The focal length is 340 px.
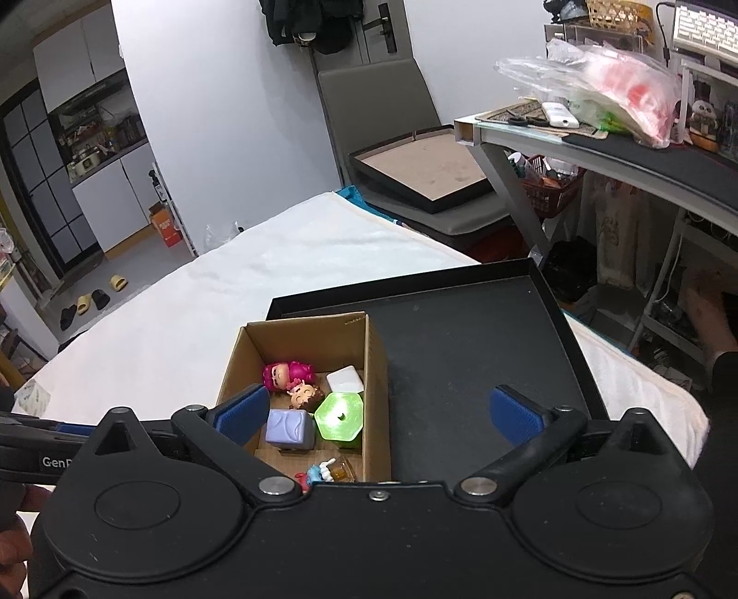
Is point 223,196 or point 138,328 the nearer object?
point 138,328

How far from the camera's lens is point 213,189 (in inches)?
57.84

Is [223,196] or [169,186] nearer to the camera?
[169,186]

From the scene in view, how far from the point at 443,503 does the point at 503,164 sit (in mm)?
574

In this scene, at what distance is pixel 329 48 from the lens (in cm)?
114.7

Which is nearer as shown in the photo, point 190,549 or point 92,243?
point 190,549

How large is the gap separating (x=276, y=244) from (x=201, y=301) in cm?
20.5

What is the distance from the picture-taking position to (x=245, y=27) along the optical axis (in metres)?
1.122

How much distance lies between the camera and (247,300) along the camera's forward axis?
59.2 cm

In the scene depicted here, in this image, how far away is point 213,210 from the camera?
4.972 ft

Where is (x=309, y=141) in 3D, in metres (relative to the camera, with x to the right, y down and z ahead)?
(-0.365, -0.849, 1.640)

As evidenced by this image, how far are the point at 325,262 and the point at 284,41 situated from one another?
3.919 ft

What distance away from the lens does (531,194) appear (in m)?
0.635

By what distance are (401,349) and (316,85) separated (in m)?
1.622

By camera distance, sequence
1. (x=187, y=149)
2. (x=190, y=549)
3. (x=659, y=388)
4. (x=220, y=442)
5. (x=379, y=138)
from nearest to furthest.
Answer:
(x=190, y=549)
(x=220, y=442)
(x=659, y=388)
(x=379, y=138)
(x=187, y=149)

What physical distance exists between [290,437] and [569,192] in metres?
0.706

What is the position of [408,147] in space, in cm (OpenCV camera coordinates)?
(8.7, -46.2, 94.3)

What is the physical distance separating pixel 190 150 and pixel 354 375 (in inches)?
58.51

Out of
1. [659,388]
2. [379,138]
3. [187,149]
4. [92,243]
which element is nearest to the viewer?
[659,388]

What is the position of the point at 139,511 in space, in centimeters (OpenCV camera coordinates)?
(-4.1, 3.6, 4.0)

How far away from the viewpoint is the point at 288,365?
40.2 cm

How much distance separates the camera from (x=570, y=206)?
766 millimetres

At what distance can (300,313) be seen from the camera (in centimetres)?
52.5
